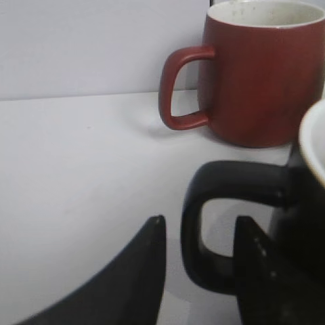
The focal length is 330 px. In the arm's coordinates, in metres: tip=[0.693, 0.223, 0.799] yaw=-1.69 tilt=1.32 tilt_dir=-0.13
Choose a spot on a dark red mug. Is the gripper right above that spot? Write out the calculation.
Dark red mug: at (266, 75)
Where the gripper would land: (199, 249)
Error right in the image ≈ 0.041 m
Error up in the image ≈ 0.114 m
Image right, in the arm's axes = (cos(yaw), sin(yaw)) = (cos(-1.69), sin(-1.69)) = (-0.119, -0.993)
Image up, in the arm's axes = (-sin(yaw), cos(yaw)) = (0.993, -0.119)
Move = error right × image right + error up × image up = 0.041 × (-0.119, -0.993) + 0.114 × (0.993, -0.119) = (0.108, -0.054) m
New position = tip + move = (0.693, 0.223) + (0.108, -0.054) = (0.801, 0.169) m
Length of the move = √(0.108² + (-0.054)²) = 0.121 m
Lined up (within 0.02 m)? 0.121 ≥ 0.02, so no
